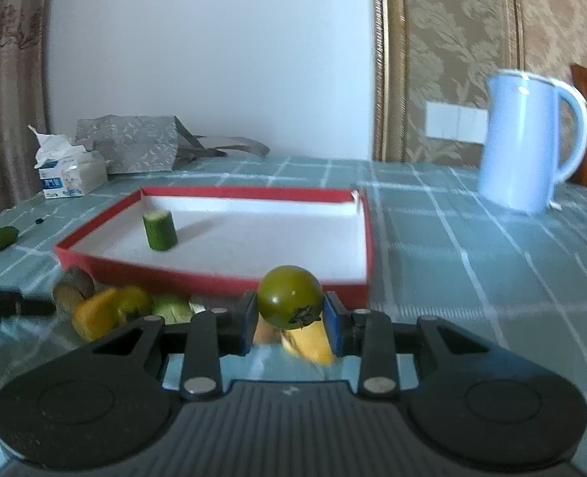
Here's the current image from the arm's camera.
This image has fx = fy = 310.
Seen from the camera, of pixel (518,228) and the green tomato located at (290,301) the further one is pixel (518,228).
Between the blue kettle located at (525,143) and pixel (455,410), the one lying at greater depth is the blue kettle located at (525,143).
Measured in 3D, the distance from the blue kettle located at (525,143) to the green tomato located at (290,301) is 481 mm.
